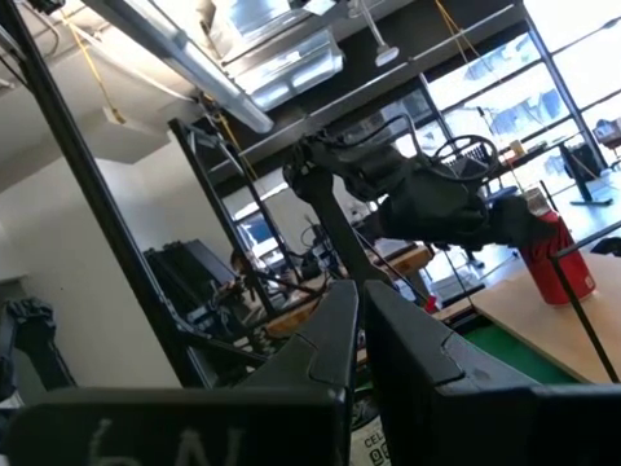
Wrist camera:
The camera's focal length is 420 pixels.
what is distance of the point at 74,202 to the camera The point at 74,202 sits about 361.6 cm away.
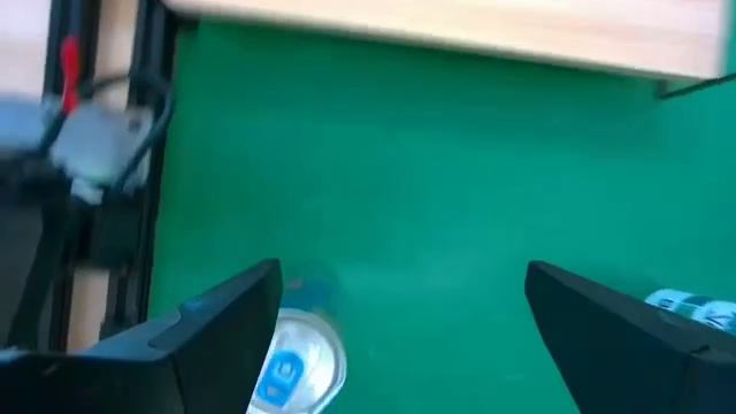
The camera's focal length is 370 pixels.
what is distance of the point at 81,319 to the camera The point at 81,319 sits about 28.1 cm away.
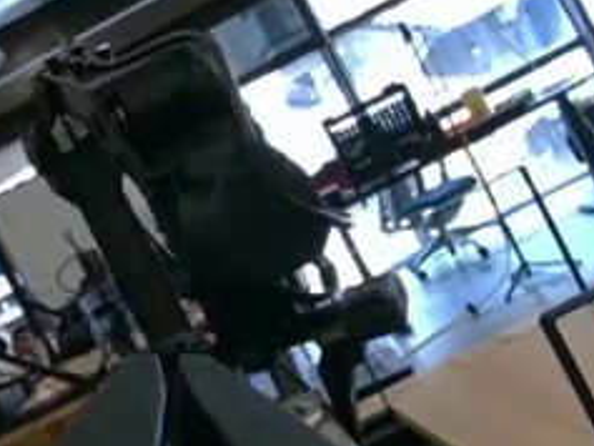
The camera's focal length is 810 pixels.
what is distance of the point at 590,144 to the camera The point at 590,144 sits about 451.6 cm away.
